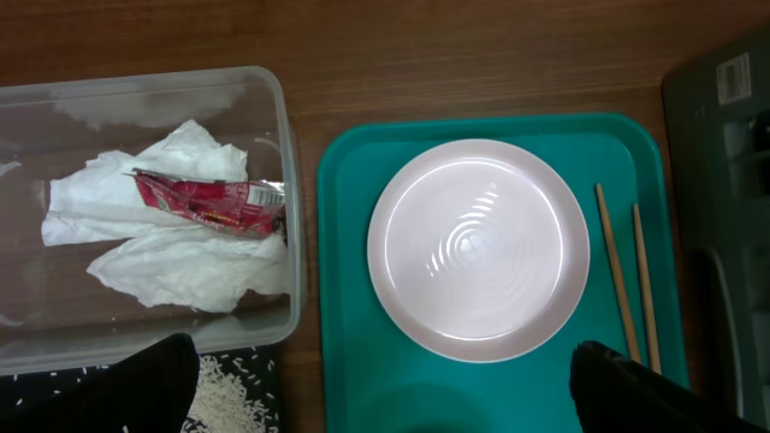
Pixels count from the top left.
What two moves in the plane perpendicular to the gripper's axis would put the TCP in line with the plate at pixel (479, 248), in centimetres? To line the gripper up with the plate at pixel (479, 248) in its own frame, it should move 8.2 centimetres right and 10.5 centimetres down.
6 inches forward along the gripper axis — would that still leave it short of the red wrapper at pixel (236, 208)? Yes.
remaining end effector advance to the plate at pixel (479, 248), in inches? Roughly 9.0 inches ahead of the tips.
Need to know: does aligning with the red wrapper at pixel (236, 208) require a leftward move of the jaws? Yes.
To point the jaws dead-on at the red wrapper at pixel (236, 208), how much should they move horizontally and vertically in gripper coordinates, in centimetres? Move the gripper 12.3 centimetres left and 6.1 centimetres down.
